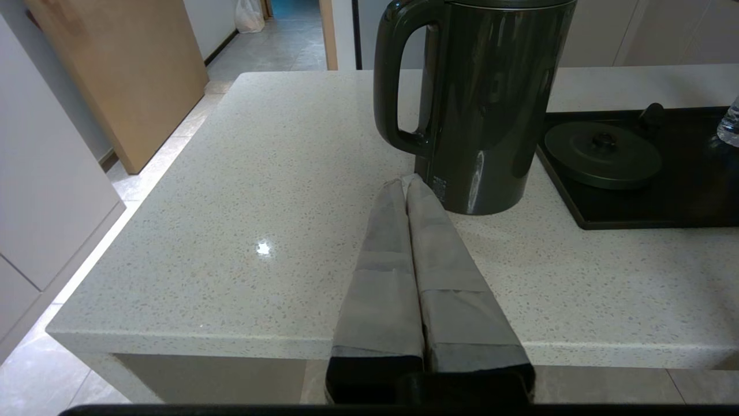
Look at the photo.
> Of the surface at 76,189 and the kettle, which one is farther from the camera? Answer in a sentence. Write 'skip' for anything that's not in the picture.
Ranking the kettle and the surface at 76,189 by depth, the farther comes out as the surface at 76,189.
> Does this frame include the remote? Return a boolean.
false
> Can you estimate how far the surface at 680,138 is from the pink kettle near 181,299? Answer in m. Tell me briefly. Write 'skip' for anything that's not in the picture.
skip
